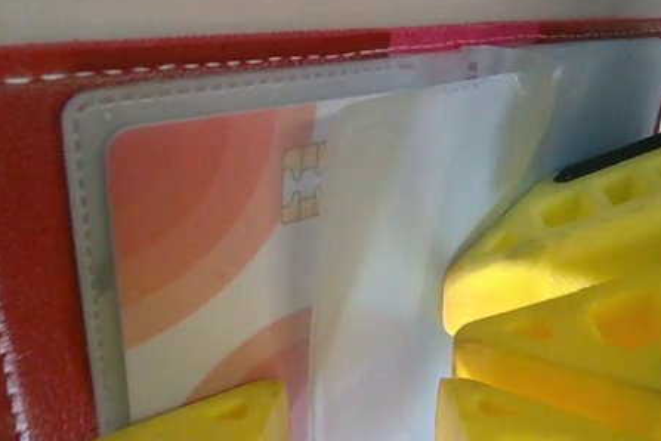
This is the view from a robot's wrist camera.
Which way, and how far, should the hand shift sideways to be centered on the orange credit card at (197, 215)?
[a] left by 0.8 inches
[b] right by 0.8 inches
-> [a] left by 0.8 inches
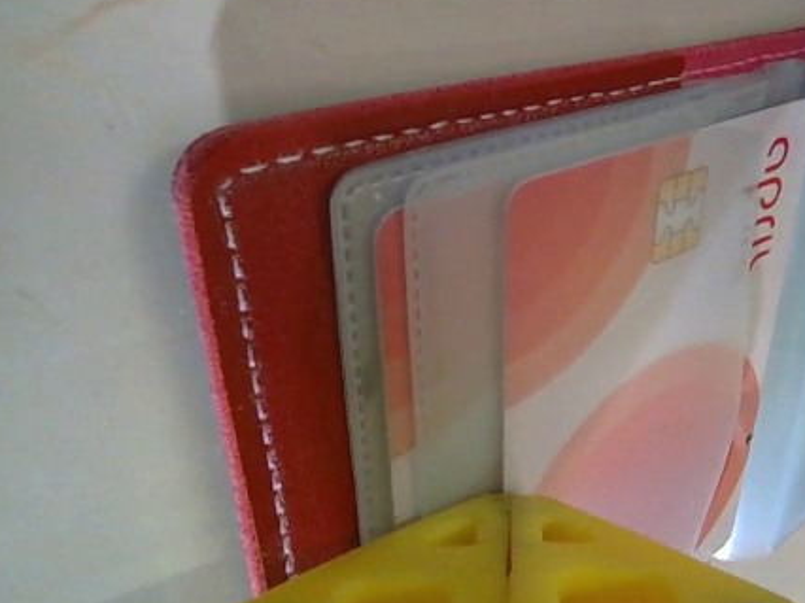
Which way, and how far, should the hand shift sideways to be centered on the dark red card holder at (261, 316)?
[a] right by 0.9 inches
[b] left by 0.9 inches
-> [b] left by 0.9 inches
